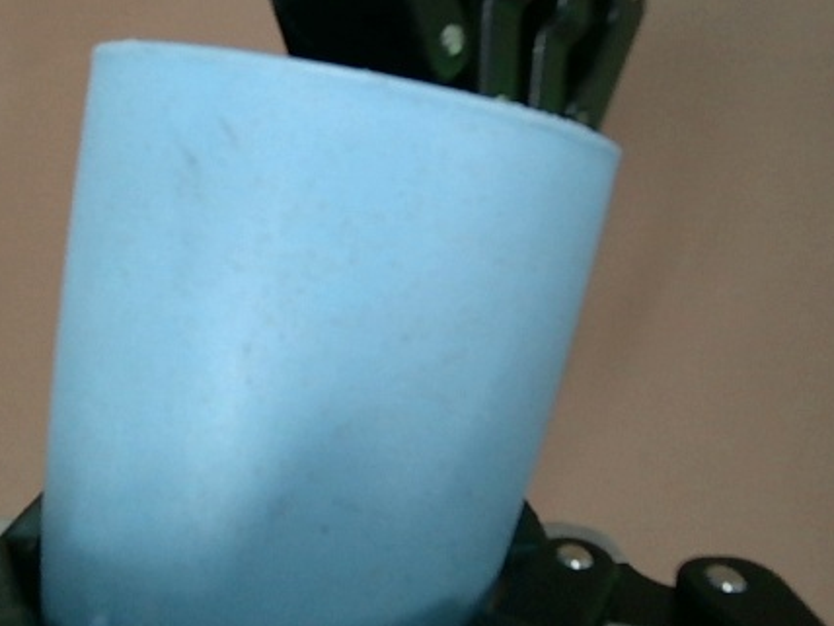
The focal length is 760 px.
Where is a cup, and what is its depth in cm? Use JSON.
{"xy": [326, 266], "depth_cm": 9.9}
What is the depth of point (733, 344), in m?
0.470
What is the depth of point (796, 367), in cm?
46.2
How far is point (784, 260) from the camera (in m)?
0.467
